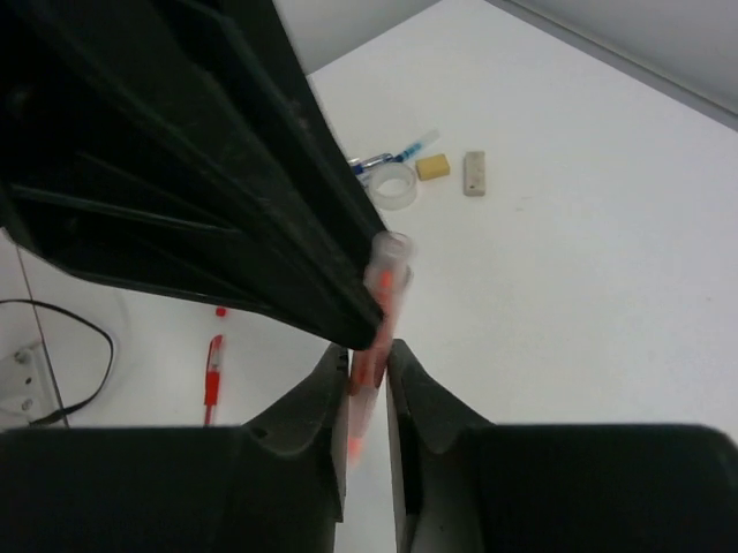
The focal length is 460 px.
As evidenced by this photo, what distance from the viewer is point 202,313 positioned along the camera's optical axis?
44.4 centimetres

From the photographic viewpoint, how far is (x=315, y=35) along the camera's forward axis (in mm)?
678

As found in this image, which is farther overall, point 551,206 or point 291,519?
point 551,206

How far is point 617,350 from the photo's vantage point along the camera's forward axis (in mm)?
366

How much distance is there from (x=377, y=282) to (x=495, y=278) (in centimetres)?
33.7

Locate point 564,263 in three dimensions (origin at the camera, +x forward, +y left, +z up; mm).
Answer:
(414, -174, 15)

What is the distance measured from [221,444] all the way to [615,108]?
0.581 metres

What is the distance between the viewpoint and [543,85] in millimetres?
537

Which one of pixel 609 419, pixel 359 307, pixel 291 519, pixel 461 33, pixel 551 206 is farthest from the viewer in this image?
pixel 461 33

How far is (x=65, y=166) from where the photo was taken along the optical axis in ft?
0.283

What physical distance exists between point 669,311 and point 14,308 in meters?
0.635

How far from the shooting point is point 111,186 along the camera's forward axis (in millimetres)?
86

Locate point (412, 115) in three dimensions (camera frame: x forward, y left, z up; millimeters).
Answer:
(543, -45, 197)

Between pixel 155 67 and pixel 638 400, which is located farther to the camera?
pixel 638 400

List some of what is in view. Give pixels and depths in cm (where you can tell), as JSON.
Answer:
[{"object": "grey block", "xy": [474, 173], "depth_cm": 47.1}, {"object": "clear tape roll", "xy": [392, 184]}, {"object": "beige block", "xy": [432, 167], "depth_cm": 48.3}, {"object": "blue-and-white pen", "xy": [398, 153], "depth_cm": 51.5}]

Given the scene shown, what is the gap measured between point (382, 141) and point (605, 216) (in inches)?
10.01

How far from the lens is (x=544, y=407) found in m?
0.352

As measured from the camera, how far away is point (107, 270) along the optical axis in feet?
0.325
